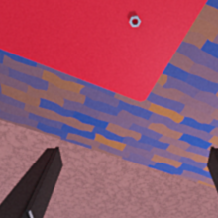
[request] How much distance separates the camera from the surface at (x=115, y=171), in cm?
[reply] 211.3 centimetres.
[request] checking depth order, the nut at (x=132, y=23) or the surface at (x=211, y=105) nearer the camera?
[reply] The nut at (x=132, y=23).
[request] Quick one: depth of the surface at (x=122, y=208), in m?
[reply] 2.563 metres.
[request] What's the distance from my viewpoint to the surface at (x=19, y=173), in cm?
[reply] 230.2 centimetres.
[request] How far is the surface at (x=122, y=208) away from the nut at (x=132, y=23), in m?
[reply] 2.583 metres.
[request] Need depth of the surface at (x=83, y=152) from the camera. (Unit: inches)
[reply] 77.9 inches.
